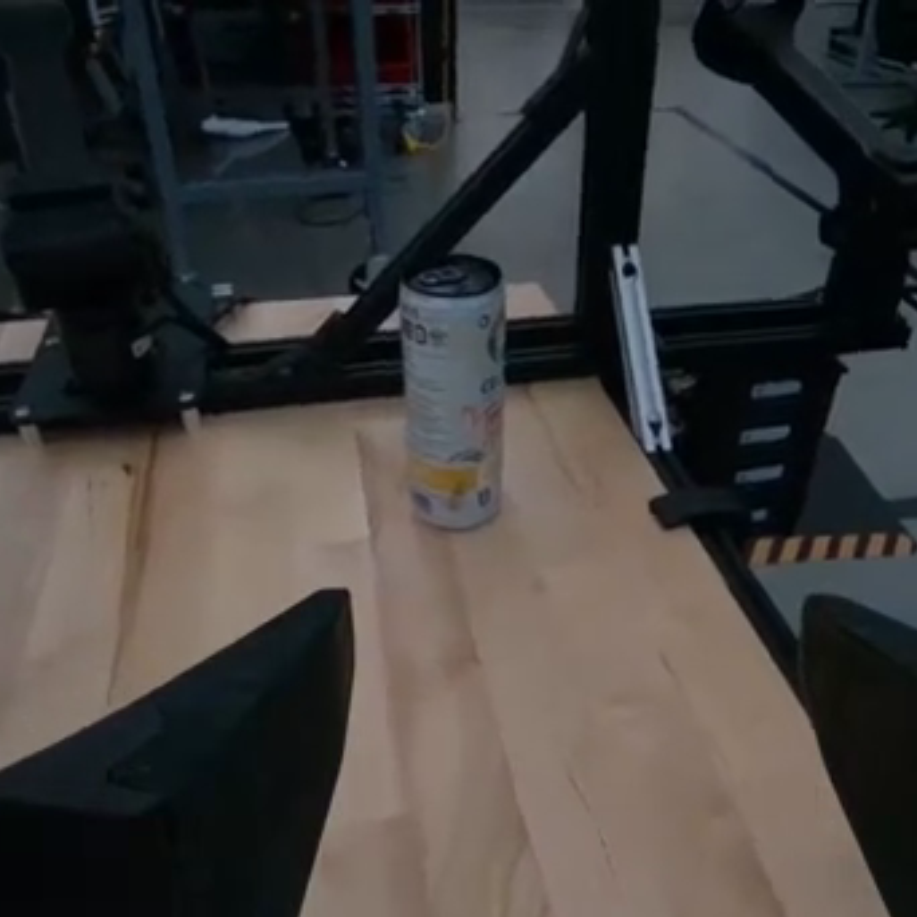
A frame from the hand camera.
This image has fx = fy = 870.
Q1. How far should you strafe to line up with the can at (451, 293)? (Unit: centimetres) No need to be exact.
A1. Left 5 centimetres

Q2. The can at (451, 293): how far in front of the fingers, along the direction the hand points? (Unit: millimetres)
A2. 363 millimetres

